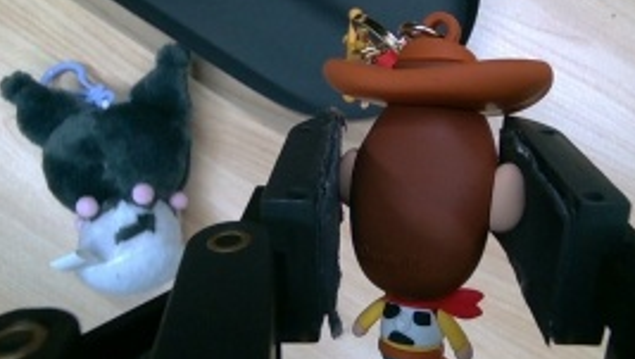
Q1. The point at (98, 13) — depth? Roughly is fine.
A1. 31 cm

Q2. The point at (464, 127) — depth? Roughly is fine.
A2. 9 cm

Q3. The point at (284, 48) — depth? Roughly is fine.
A3. 30 cm

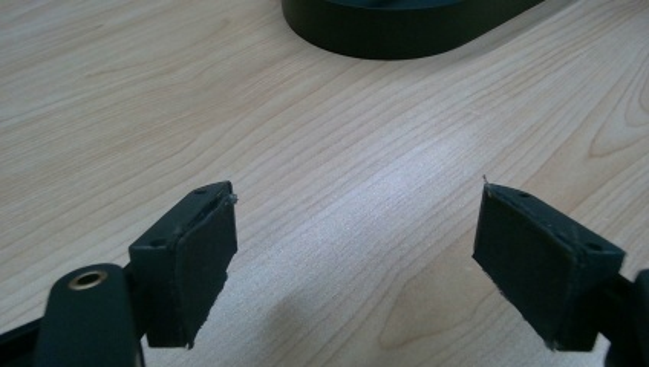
Q4. The point at (352, 77) — depth? Roughly is fine.
A4. 19 cm

Q5. The point at (482, 259) — depth? Roughly is fine.
A5. 9 cm

Q6. The point at (407, 220) — depth? Roughly is fine.
A6. 14 cm

